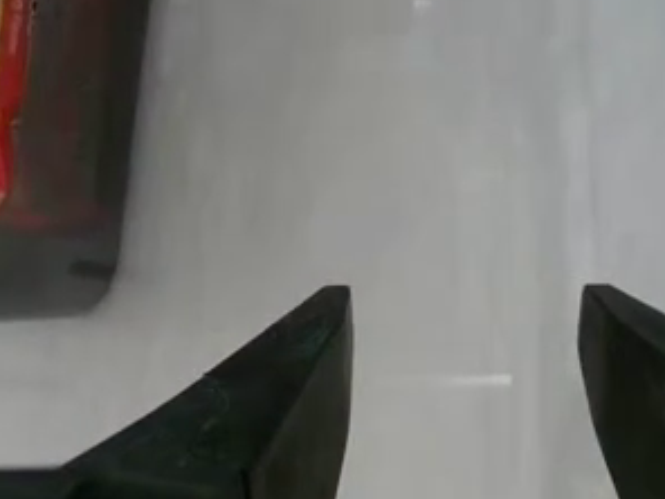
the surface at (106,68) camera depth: 30 cm
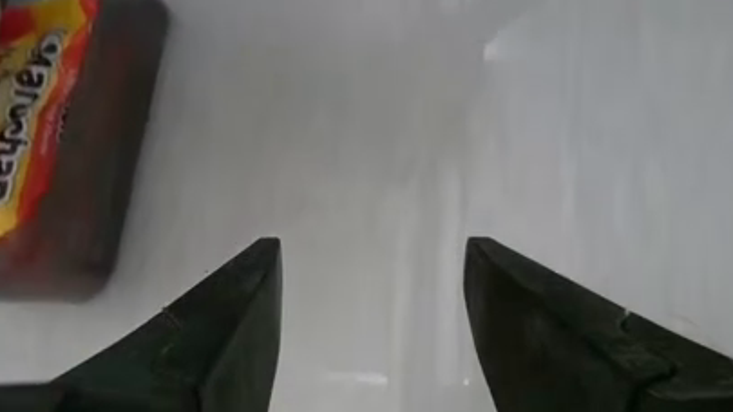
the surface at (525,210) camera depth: 23 cm
